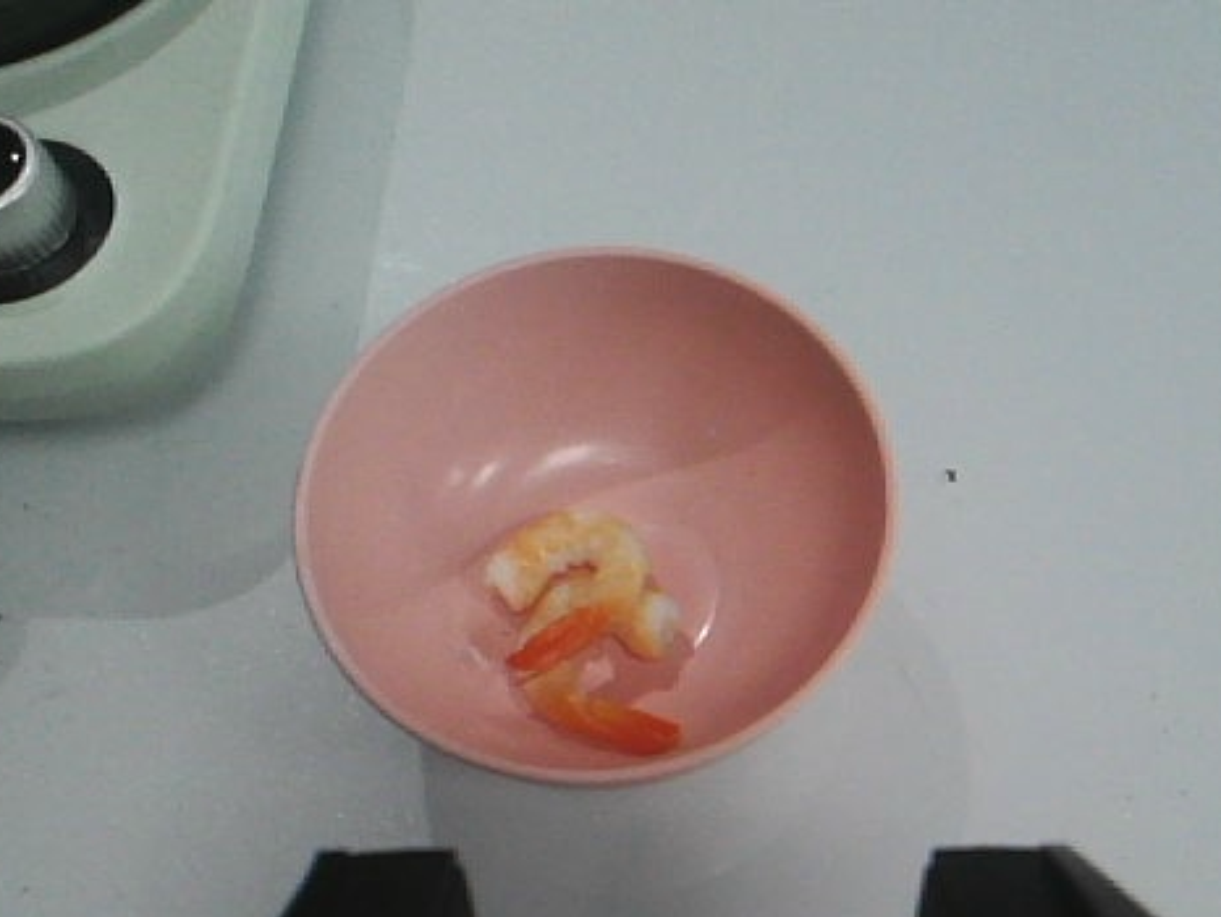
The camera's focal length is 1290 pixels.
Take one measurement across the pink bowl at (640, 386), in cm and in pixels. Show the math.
Actual size: about 13.2 cm
Opposite edges: (297, 516), (892, 516)
Size in the image = 892 - 297 = 595 px
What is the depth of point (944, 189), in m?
0.394
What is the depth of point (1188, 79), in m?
0.408
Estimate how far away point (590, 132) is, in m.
0.409
